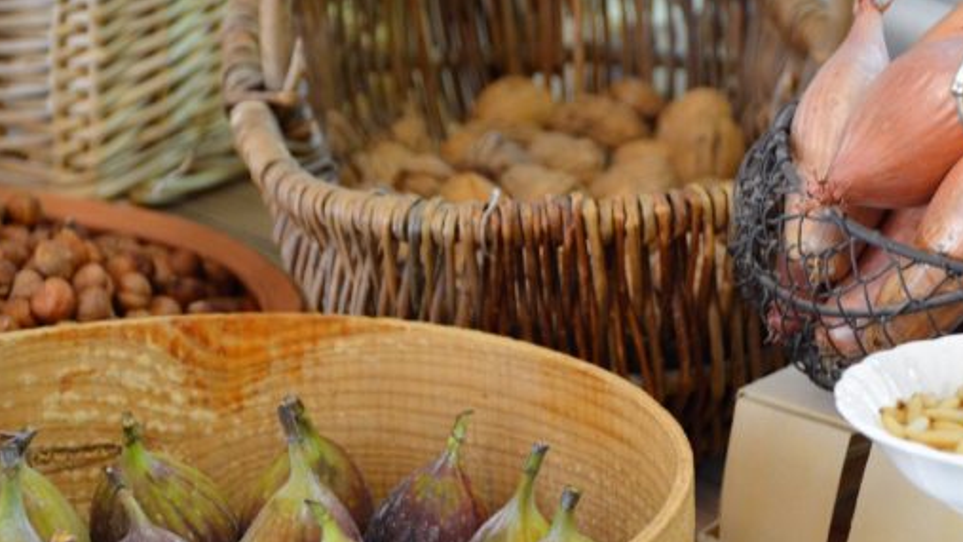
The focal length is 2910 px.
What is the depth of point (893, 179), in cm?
97.5
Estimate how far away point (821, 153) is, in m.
1.006
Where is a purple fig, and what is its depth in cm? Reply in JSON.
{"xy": [428, 522], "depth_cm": 95.6}
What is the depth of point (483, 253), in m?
1.082
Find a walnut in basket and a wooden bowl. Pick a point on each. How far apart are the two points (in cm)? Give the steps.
Walnut in basket: pixel (599, 120), depth ≈ 128.1 cm
Wooden bowl: pixel (171, 234), depth ≈ 127.4 cm
Offset in the image plane ≈ 19.4 cm
Depth offset = 128.1 − 127.4 = 0.7 cm
Total distance = √(offset in the image plane² + depth offset²) = √(19.4² + 0.7²) = 19.4 cm
